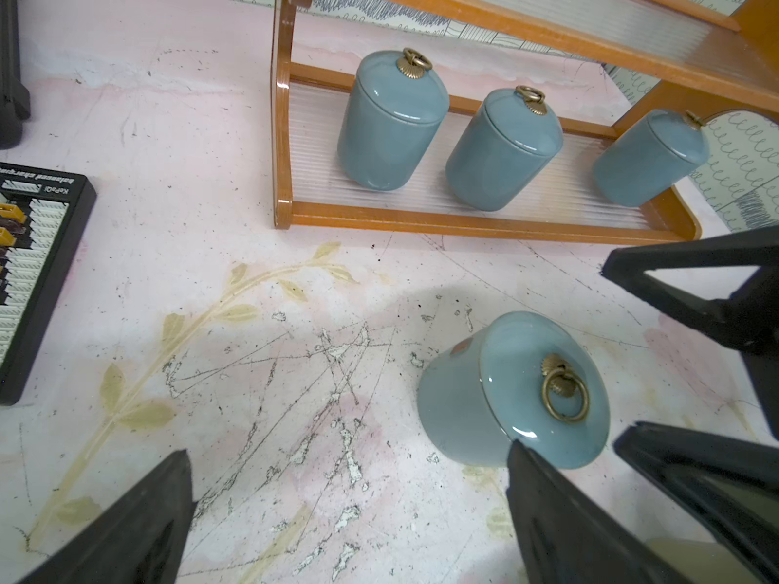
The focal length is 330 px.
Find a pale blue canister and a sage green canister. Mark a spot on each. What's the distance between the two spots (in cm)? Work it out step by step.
Pale blue canister: at (399, 98), depth ≈ 23.3 cm
Sage green canister: at (510, 142), depth ≈ 26.2 cm
Offset across the image ≈ 9.4 cm
Depth offset = 26.2 − 23.3 = 2.9 cm
Total distance = √(offset across the image² + depth offset²) = √(9.4² + 2.9²) = 9.8 cm
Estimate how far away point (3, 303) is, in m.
0.185
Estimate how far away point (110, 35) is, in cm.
31.7
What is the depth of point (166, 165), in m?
0.272
